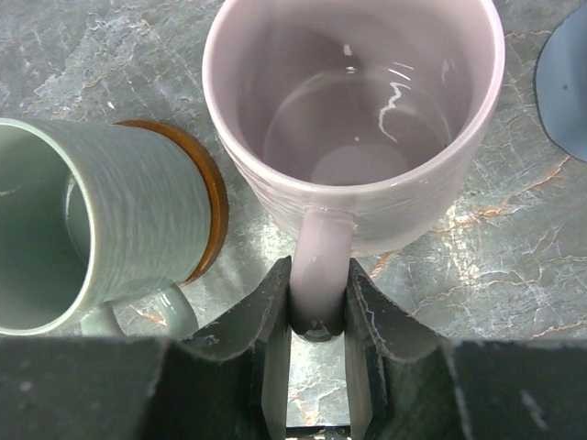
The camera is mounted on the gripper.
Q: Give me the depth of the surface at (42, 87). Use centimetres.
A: 27.6
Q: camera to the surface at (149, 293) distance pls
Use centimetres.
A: 21.5
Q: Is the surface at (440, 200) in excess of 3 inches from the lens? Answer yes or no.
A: Yes
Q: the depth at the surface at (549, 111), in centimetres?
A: 18.7
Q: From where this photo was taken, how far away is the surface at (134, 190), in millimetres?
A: 179
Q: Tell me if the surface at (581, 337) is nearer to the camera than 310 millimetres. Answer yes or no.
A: Yes
